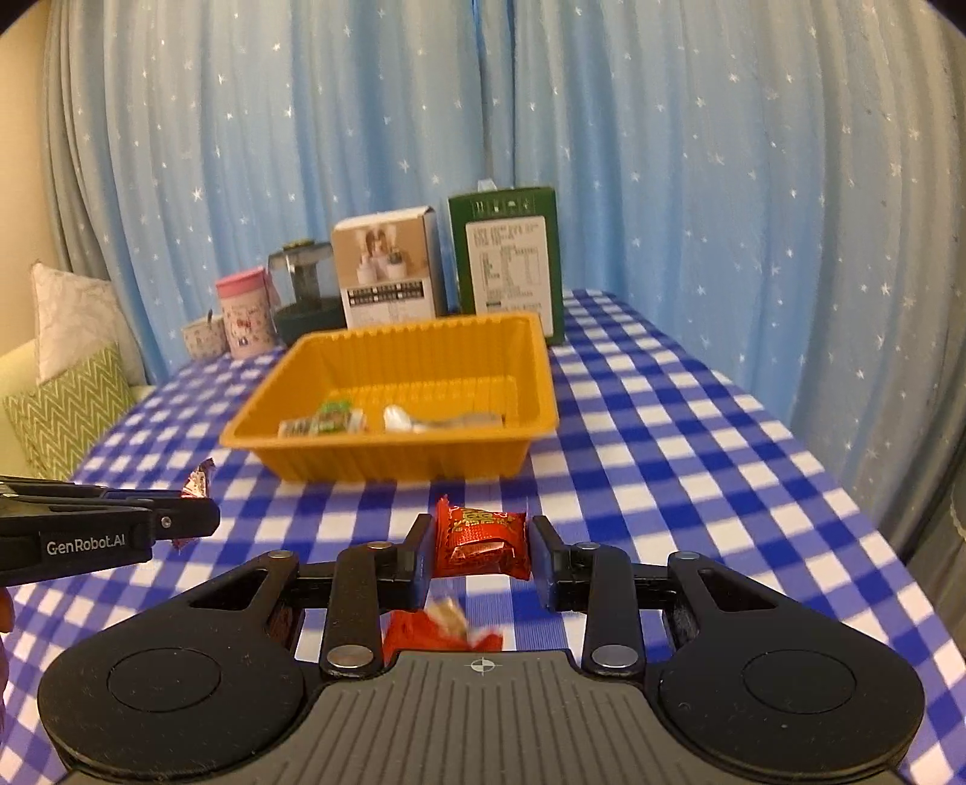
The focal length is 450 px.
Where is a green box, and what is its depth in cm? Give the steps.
Pixel: (505, 232)
Endpoints: (458, 272), (559, 264)
Size in pixels = √((559 - 458)² + (272 - 264)²) = 101 px
True size ≈ 12.2 cm
Depth = focal length × true size / size in pixels = 450 × 12.2 / 101 = 54.4 cm
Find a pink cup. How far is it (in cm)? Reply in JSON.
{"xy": [243, 293], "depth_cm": 64.2}
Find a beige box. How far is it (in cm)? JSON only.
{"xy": [387, 255], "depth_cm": 57.8}
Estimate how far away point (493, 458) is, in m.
0.339
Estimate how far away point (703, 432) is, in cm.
38.0
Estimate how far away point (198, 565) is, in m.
0.290
